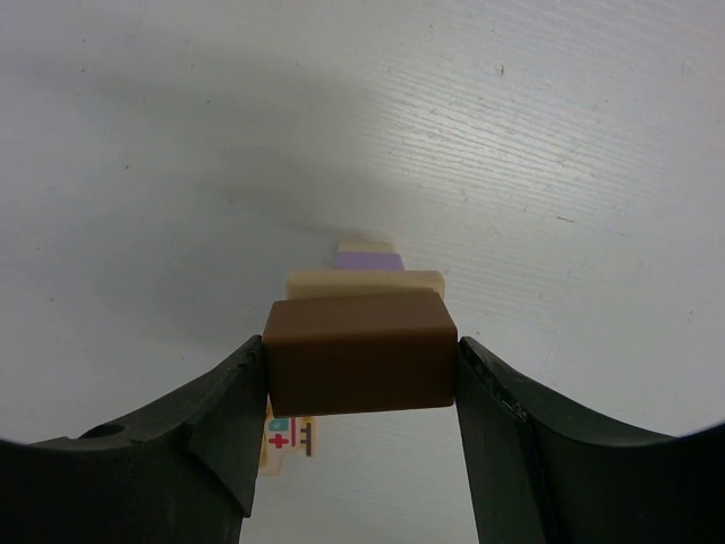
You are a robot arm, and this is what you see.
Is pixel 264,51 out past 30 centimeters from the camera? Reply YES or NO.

NO.

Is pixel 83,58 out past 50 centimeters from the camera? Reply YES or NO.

NO.

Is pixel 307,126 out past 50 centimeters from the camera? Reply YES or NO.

NO.

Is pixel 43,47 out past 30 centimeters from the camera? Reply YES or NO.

NO.

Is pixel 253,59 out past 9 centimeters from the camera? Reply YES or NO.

YES.

